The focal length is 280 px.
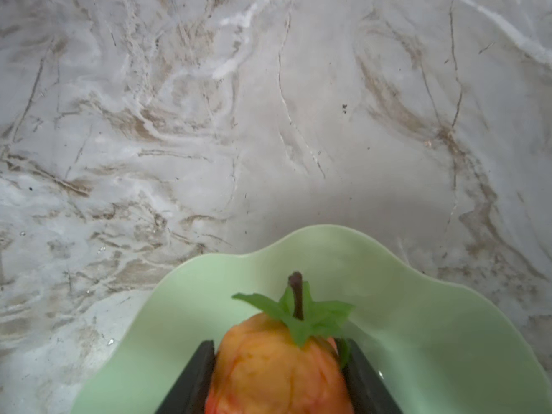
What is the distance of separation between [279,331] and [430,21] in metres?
0.245

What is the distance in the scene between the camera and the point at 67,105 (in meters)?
0.225

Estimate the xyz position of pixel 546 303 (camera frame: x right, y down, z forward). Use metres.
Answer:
(0.169, 0.056, 0.177)

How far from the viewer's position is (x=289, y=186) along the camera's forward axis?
20.1cm

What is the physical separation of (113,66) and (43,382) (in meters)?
0.222

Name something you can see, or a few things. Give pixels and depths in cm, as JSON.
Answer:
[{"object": "red strawberry", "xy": [278, 384], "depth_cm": 7.6}]

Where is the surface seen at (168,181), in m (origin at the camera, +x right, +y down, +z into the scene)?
(-0.080, -0.018, 0.209)

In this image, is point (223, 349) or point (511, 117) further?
point (511, 117)

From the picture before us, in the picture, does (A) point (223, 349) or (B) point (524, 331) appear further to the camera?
(B) point (524, 331)

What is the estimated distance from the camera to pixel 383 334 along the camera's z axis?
0.153 m

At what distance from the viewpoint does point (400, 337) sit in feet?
0.484

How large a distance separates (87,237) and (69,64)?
0.459ft

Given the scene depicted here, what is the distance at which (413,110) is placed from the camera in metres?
0.203

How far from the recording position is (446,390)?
0.145 metres

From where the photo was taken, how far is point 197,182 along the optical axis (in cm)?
20.7

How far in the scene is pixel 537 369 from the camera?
0.379ft

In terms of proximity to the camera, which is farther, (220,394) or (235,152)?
(235,152)
